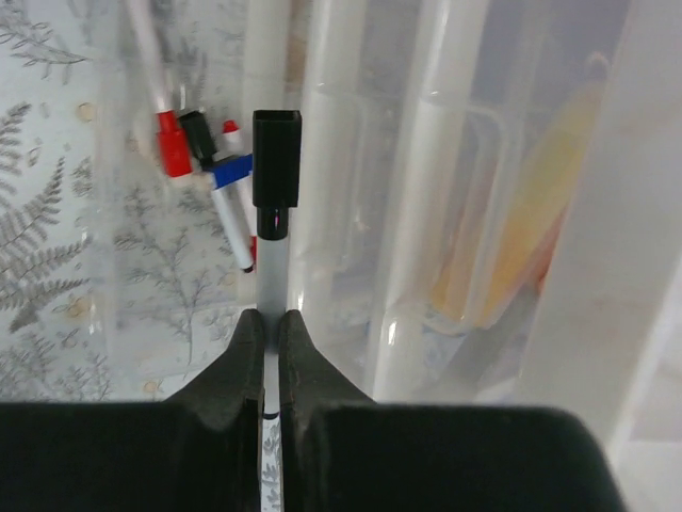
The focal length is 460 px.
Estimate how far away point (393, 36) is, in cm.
19.2
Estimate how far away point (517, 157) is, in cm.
15.6
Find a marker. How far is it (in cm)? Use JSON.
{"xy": [172, 138], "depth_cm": 23.8}
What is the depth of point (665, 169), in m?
0.108
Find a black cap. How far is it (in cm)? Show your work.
Location: (275, 125)
Endpoints: (277, 110), (277, 207)
Apparent span = 207 − 110 = 97 px
Actual span ≈ 2.4 cm
Distance = focal length × actual span / apparent span = 460 × 2.4 / 97 = 11.4 cm
